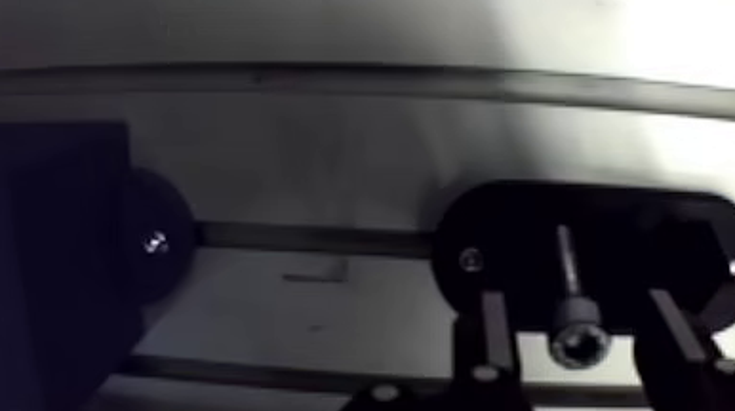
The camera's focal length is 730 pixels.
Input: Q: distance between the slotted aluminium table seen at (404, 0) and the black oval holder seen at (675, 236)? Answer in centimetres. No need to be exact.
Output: 10 centimetres
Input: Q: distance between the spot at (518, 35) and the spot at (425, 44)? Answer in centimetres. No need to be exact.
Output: 3 centimetres
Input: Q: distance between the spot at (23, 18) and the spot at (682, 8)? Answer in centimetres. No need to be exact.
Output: 21 centimetres
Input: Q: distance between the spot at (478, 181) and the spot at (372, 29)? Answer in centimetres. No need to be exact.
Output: 5 centimetres
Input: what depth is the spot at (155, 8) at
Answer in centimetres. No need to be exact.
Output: 21 centimetres
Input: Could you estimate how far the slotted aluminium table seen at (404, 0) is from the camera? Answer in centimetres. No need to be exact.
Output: 20 centimetres
